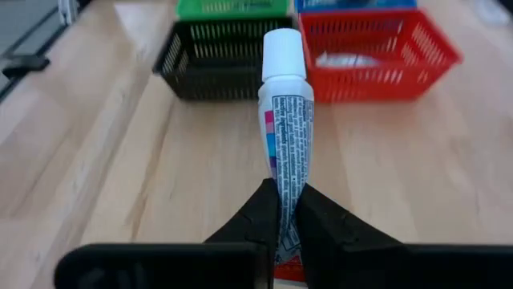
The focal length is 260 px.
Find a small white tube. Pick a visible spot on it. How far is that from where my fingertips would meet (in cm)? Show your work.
Where the fingertips would meet: at (283, 191), depth ≈ 10.9 cm
Small white tube: at (285, 92), depth ≈ 9.5 cm
Ahead = object depth − fingertip depth = 9.5 − 10.9 = -1.4 cm
Right of the fingertips ≈ -0.1 cm
Down from the fingertips ≈ -3.8 cm
Straight-line distance = √(ahead² + right² + down²) = √((-1.4)² + (-0.1)² + (-3.8)²) = 4.1 cm
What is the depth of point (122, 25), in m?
0.436
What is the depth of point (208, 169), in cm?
25.3
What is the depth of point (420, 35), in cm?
30.3
